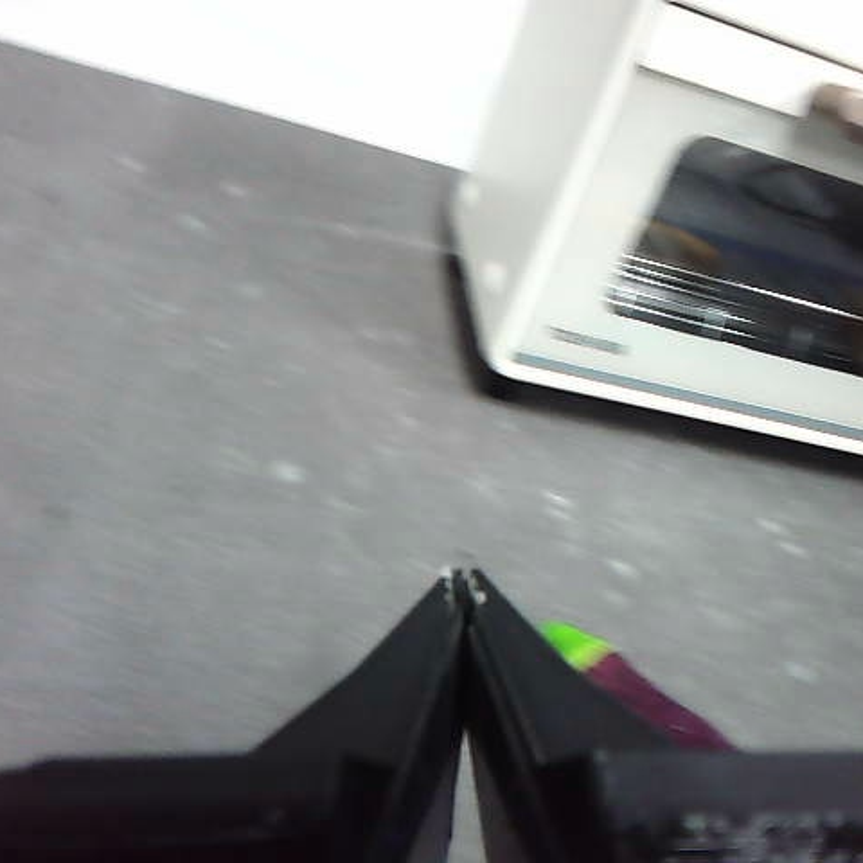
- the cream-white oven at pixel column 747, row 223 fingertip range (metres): 0.301
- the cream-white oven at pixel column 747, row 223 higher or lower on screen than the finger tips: higher
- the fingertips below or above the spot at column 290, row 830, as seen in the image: above
